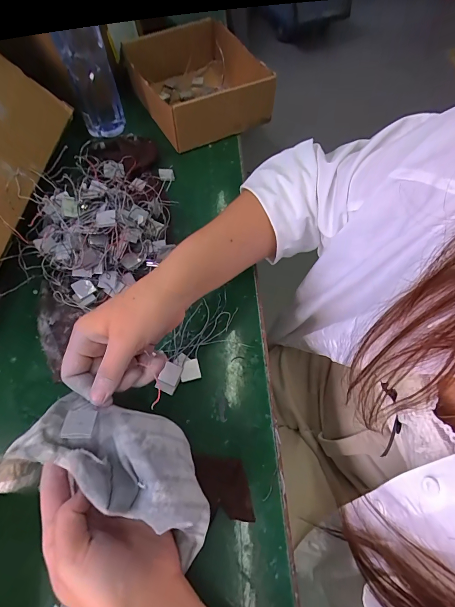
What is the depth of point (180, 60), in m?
0.47
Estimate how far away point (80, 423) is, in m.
0.22
